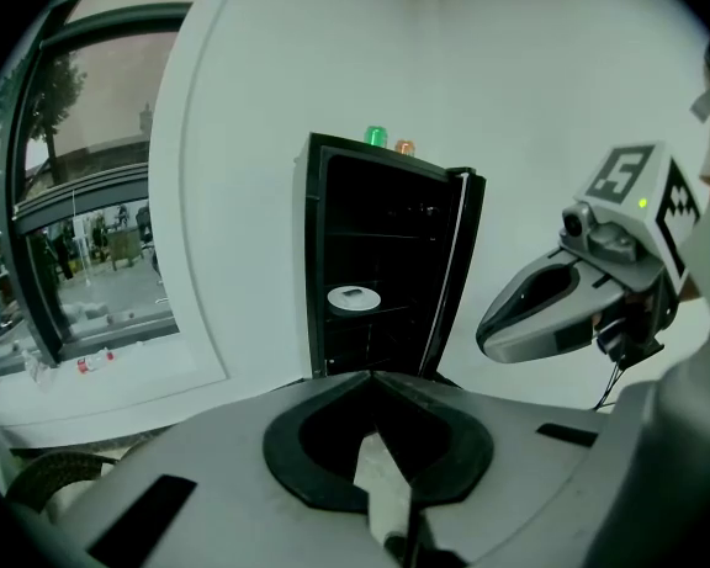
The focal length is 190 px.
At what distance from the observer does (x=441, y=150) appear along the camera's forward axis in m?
0.69

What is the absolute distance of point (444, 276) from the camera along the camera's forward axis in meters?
0.48

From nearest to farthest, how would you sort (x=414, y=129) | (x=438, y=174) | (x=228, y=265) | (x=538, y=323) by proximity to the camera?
(x=538, y=323)
(x=438, y=174)
(x=228, y=265)
(x=414, y=129)

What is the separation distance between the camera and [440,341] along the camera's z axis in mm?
518

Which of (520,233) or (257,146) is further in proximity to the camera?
(520,233)

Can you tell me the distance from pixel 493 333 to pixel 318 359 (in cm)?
38.4

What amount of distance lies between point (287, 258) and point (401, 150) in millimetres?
511

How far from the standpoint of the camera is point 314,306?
365 millimetres

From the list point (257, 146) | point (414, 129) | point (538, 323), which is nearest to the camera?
point (538, 323)

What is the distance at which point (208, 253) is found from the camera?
19.21 inches

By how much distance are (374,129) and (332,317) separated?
50.8 centimetres

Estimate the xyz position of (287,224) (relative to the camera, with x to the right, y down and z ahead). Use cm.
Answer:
(-22.2, -19.4, 58.2)

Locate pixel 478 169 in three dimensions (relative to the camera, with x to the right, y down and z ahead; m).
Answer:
(0.499, -0.473, 0.595)

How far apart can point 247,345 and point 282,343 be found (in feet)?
0.47

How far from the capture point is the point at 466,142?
23.42 inches

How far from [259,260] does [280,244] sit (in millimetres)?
87

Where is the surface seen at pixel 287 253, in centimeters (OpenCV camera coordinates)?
(-23.1, -10.6, 61.8)

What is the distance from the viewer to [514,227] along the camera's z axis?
550 millimetres

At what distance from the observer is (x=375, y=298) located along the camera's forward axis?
1.742 ft

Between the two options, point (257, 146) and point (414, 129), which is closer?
point (257, 146)

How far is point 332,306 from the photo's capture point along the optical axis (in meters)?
0.48

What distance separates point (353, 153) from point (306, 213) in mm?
135

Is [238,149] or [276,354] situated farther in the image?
[276,354]
